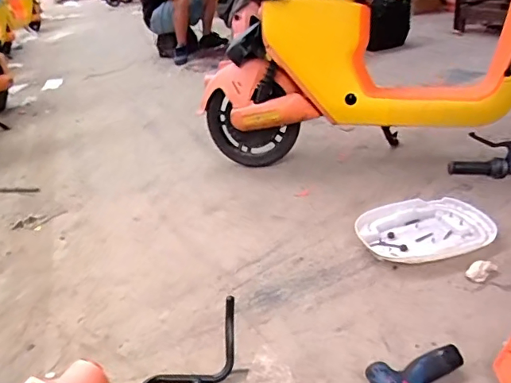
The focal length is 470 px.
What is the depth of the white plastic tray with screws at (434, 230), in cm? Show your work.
Endpoints: (362, 244), (491, 218)
True size ≈ 37.6 cm
Apparent size = √((491 - 362)² + (244 - 218)²) = 132 px
Depth = focal length · true size / apparent size = 470 · 37.6 / 132 = 133.9 cm
